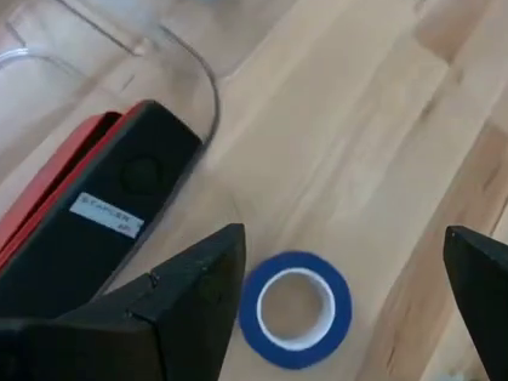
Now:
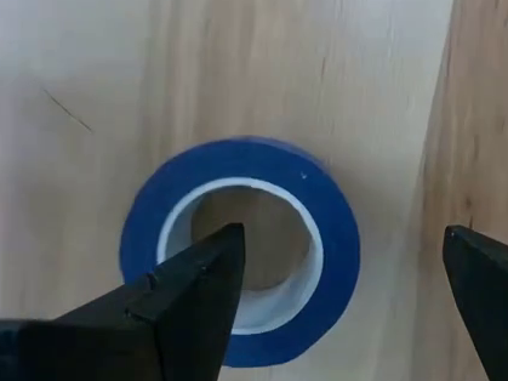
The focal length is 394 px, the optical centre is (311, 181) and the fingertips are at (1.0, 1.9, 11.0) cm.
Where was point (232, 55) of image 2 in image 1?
[319, 220]
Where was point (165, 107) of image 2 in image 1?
[279, 229]
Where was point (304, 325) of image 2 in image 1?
[318, 350]
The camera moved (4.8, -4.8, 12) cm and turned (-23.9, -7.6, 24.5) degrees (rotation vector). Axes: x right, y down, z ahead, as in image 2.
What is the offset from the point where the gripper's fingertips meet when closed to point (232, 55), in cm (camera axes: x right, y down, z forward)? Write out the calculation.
Match in image 1: (319, 220)
Lens distortion: small
With the camera's turn undone = (319, 220) rotated by (23.9, 7.6, -24.5) degrees = (352, 36)
Parallax in x = 352 - 232 = 120 px
Pixels from centre = 352 - 311 = 41 px
Depth = (focal length * move right - pixels from centre * move ahead) / parallax = (394 * 4.8 - 41 * 12) / 120 = (1891.2 - 492) / 120 = 1399.2 / 120 = 11.7 cm
Right of the camera = (x - centre x) * depth / focal length = (232 - 311) * 11.7 / 394 = -2.3 cm
Down from the camera = (y - centre y) * depth / focal length = (55 - 181) * 11.7 / 394 = -3.7 cm
Offset = (right, down, depth) - fingertips = (-2.3, -3.7, 11.7) - (1.0, 1.9, 11.0) = (-3.3, -5.6, 0.7) cm
Is that point where the fingertips would close? no
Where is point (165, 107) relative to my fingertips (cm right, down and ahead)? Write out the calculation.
Match in image 1: (279, 229)
Lens distortion: small
With the camera's turn undone = (279, 229) rotated by (23.9, 7.6, -24.5) degrees = (318, 64)
Parallax in x = 318 - 165 = 153 px
Pixels from centre = 318 - 311 = 7 px
Depth = (focal length * move right - pixels from centre * move ahead) / parallax = (394 * 4.8 - 7 * 12) / 153 = (1891.2 - 84) / 153 = 1807.2 / 153 = 11.8 cm
Right of the camera = (x - centre x) * depth / focal length = (165 - 311) * 11.8 / 394 = -4.4 cm
Down from the camera = (y - centre y) * depth / focal length = (107 - 181) * 11.8 / 394 = -2.2 cm
Offset = (right, down, depth) - fingertips = (-4.4, -2.2, 11.8) - (1.0, 1.9, 11.0) = (-5.4, -4.1, 0.8) cm
Is that point where the fingertips would close? no
